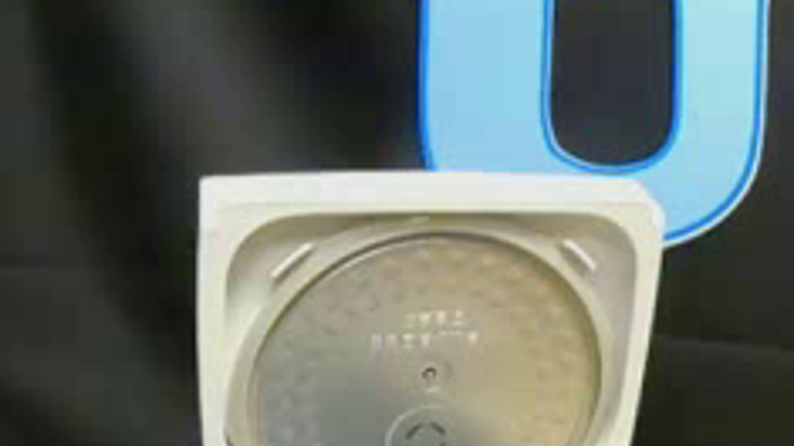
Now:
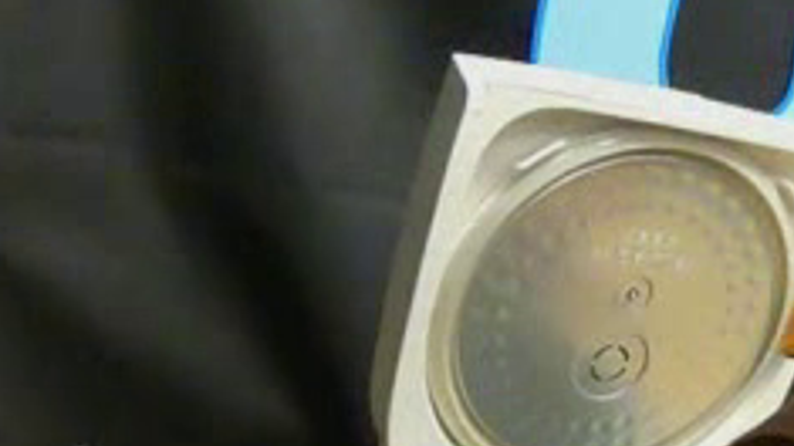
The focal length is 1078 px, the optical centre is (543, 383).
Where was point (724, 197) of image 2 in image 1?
[505, 268]
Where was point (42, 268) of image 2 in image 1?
[25, 389]
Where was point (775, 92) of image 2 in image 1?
[660, 130]
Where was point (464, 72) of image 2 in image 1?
[207, 195]
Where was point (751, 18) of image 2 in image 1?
[623, 59]
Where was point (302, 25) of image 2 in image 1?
[208, 131]
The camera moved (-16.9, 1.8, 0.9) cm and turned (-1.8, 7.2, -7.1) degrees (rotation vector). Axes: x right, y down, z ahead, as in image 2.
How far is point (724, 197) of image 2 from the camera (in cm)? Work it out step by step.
Match in image 1: (505, 268)
Lens distortion: too large to triangulate
Depth ~ 52.1 cm
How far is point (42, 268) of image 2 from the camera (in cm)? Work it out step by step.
Match in image 1: (25, 389)
Lens distortion: too large to triangulate
Depth ~ 87.7 cm
